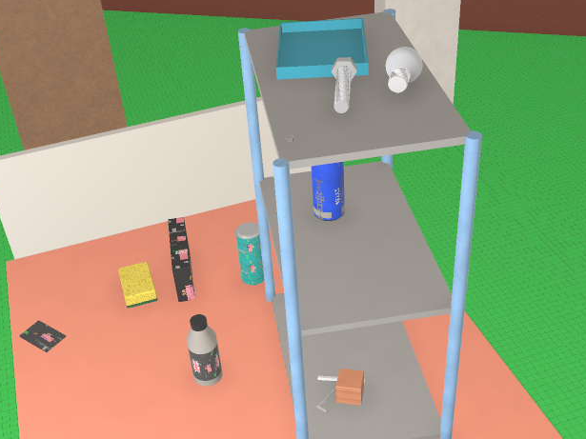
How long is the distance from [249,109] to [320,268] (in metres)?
0.311

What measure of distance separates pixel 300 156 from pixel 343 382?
0.551 metres

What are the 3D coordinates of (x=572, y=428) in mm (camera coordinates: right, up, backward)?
(824, -616, -2381)

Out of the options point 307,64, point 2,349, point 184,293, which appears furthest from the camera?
point 2,349

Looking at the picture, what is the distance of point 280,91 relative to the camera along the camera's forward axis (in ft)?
3.632

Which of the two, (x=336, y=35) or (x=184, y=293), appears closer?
(x=336, y=35)

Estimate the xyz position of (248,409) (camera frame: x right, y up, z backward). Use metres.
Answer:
(-0.080, -0.341, -1.413)

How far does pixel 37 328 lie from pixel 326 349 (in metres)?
0.598

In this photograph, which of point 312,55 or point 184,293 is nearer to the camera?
point 312,55

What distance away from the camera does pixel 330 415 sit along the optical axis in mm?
1380

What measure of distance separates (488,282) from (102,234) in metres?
1.468

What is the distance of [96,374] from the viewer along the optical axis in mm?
1498

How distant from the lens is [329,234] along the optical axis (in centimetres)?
131.3

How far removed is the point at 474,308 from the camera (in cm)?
280.0

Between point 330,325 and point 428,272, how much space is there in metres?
0.187

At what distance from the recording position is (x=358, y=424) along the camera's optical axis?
1.363m

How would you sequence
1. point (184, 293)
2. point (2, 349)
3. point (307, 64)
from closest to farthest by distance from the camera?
point (307, 64), point (184, 293), point (2, 349)

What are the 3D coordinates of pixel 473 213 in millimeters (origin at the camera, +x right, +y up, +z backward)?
(236, 8, -1051)

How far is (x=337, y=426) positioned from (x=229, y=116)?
0.940 meters

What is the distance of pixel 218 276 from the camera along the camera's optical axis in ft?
5.592

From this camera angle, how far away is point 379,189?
140.6 centimetres

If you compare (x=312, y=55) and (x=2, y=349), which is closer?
(x=312, y=55)

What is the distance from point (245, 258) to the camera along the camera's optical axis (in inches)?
64.11
